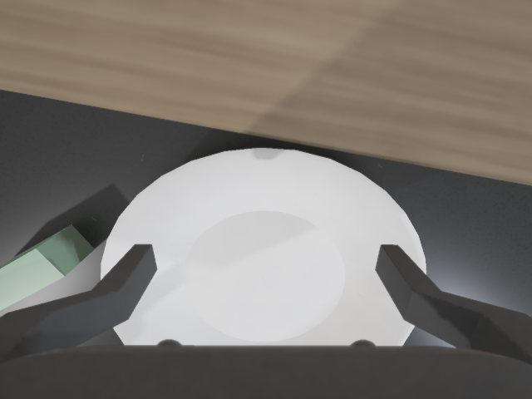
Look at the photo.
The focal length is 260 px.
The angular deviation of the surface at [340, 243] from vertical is 68 deg.
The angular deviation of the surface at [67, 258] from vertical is 0 deg.
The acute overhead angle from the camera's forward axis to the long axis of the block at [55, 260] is 62 deg.
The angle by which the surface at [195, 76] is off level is 0 deg.
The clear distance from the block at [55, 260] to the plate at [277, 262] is 1.8 centimetres.
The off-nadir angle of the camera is 22 deg.
